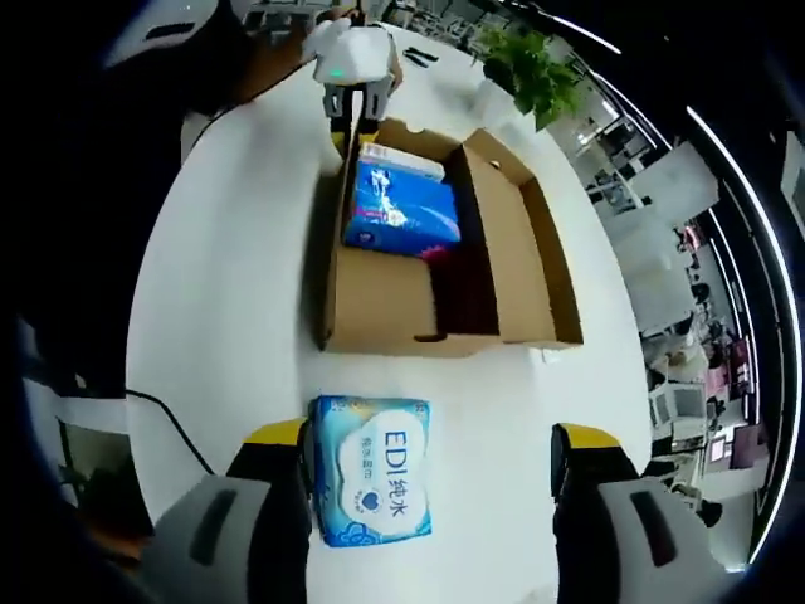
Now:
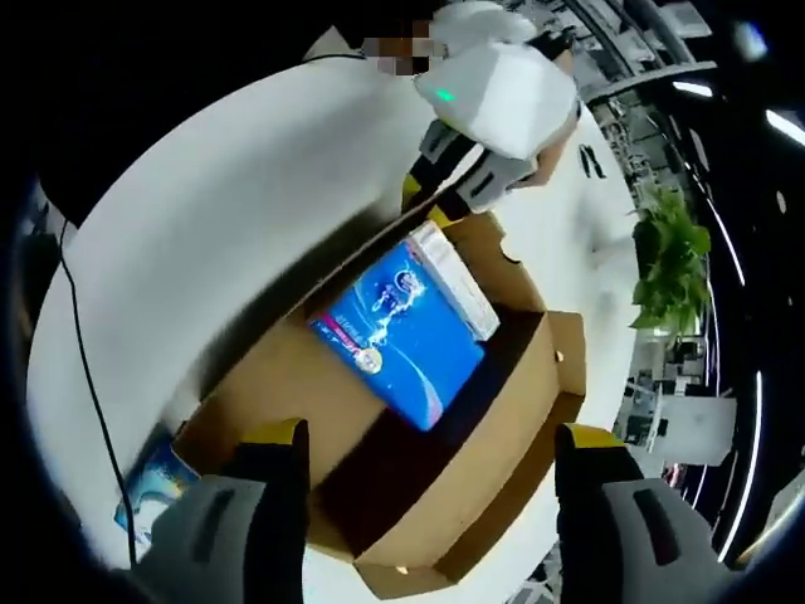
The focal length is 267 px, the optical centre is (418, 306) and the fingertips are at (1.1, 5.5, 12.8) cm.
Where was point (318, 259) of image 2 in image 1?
[323, 203]
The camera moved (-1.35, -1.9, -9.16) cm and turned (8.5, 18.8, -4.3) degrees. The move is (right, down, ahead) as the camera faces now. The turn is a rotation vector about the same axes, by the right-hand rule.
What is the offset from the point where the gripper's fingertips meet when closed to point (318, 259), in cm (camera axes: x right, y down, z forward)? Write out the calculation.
Match in image 1: (323, 203)
Lens distortion: small
Corrected for the turn = (323, 203) rotated by (-8.5, -18.8, 4.3) degrees = (224, 221)
Shift in x = 224 - 318 = -94 px
Pixels from centre = 224 - 418 = -194 px
Depth = (focal length * move right - pixels from centre * move ahead) / shift = (267 * (-1.35) - (-194) * (-9.16)) / (-94) = (-360.45 - 1777.04) / (-94) = -2137.49 / (-94) = 22.7 cm
Right of the camera: about -9.1 cm
Down from the camera: about -4.2 cm
From the fingertips = (right, down, depth) - fingertips = (-9.1, -4.2, 22.7) - (1.1, 5.5, 12.8) = (-10.2, -9.7, 9.9) cm
Would the fingertips close on that exact spot? no
